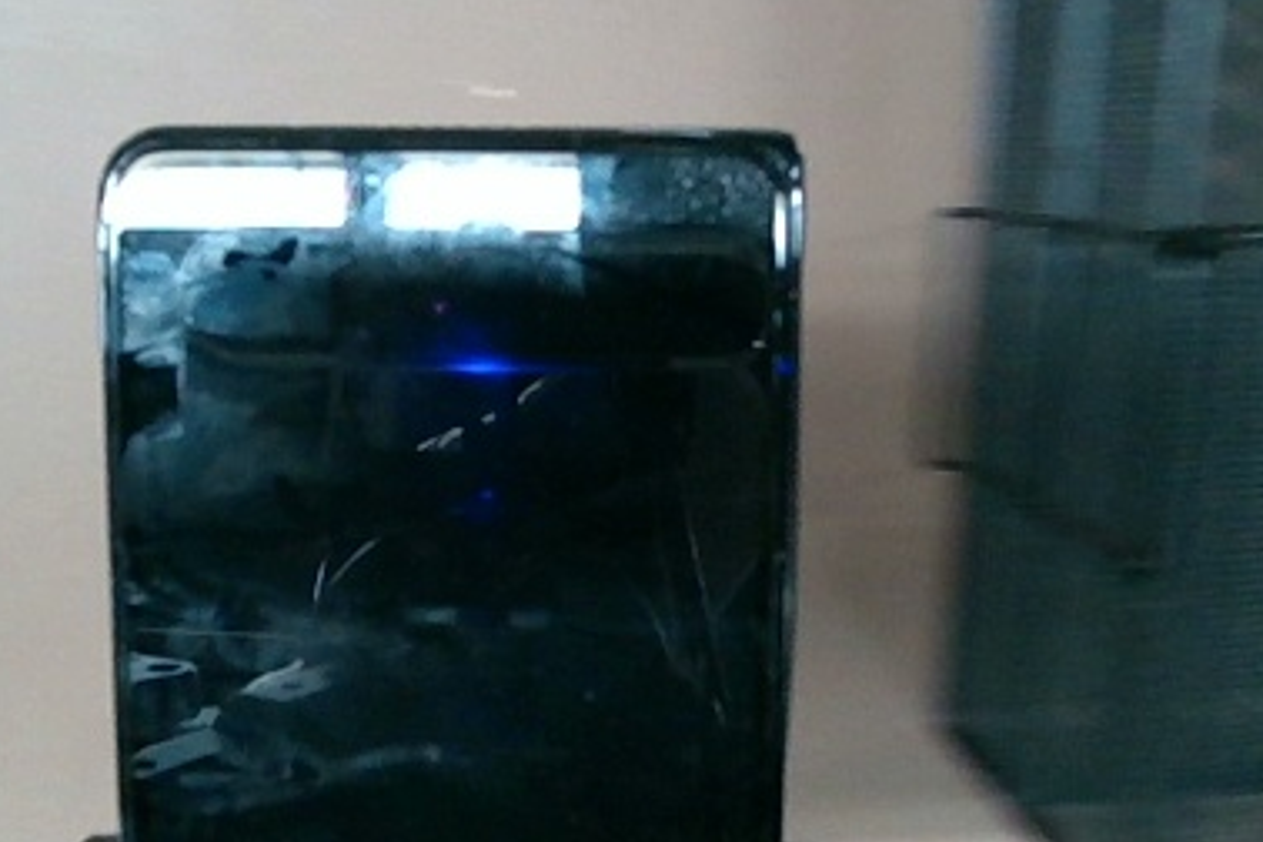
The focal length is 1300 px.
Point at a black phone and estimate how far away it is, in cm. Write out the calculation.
Position in the image: (452, 389)
Endpoints: (118, 674), (786, 674)
Size in pixels = 786 − 118 = 668 px
Real size ≈ 7.3 cm
Depth = focal length × real size ÷ size in pixels = 1300 × 7.3 ÷ 668 = 14.2 cm
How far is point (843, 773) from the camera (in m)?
0.481
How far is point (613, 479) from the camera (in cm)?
13.8
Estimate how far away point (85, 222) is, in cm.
41.4
